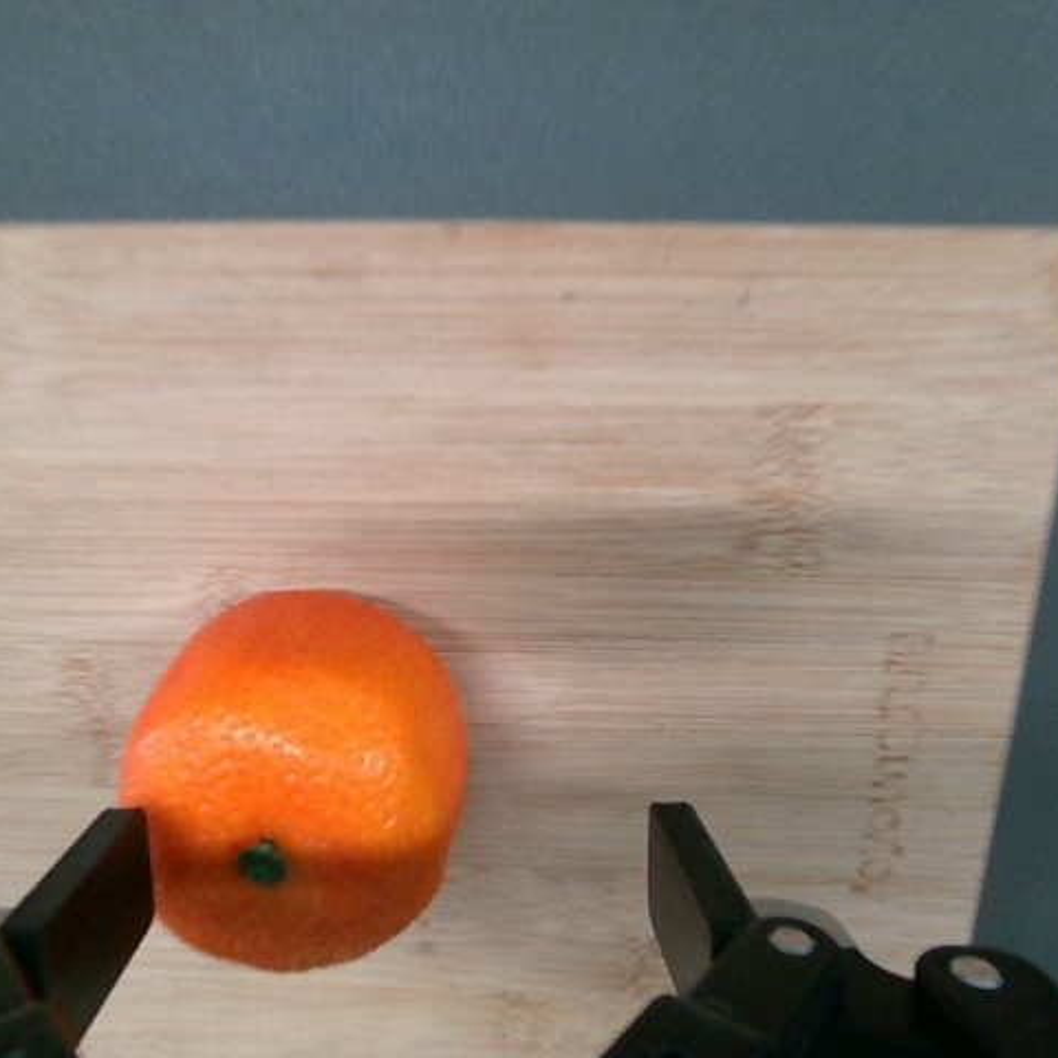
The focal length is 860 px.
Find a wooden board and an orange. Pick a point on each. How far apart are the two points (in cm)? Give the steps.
Wooden board: at (702, 490), depth ≈ 18.2 cm
Orange: at (296, 765), depth ≈ 14.4 cm
Difference across the image ≈ 9.3 cm
Depth difference = 18.2 - 14.4 = 3.8 cm
Straight-line distance = sqrt(difference across the image^2 + depth difference^2) = sqrt(9.3^2 + 3.8^2) = 10.0 cm
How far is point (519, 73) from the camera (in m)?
0.17
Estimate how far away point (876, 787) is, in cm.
19.8
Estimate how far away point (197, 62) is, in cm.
17.7
